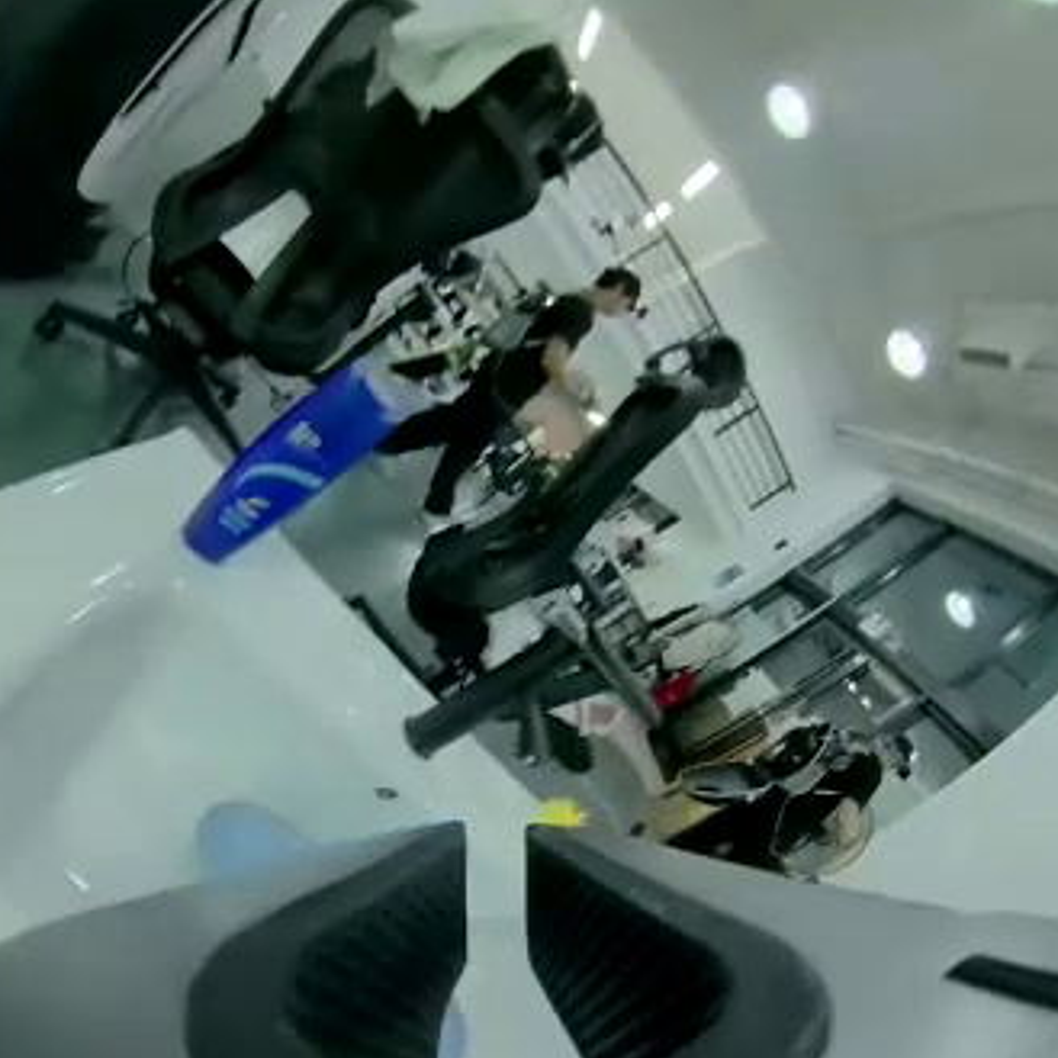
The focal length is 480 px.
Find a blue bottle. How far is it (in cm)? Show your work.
Position in the image: (336, 426)
Opposite edges: (263, 431), (310, 493)
Size in the image = √((310 - 263)² + (493 - 431)²) = 78 px
True size ≈ 5.1 cm
Depth = focal length · true size / size in the image = 480 · 5.1 / 78 = 31.4 cm
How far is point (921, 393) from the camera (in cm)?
414.9
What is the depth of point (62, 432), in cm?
80.8
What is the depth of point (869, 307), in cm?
408.0
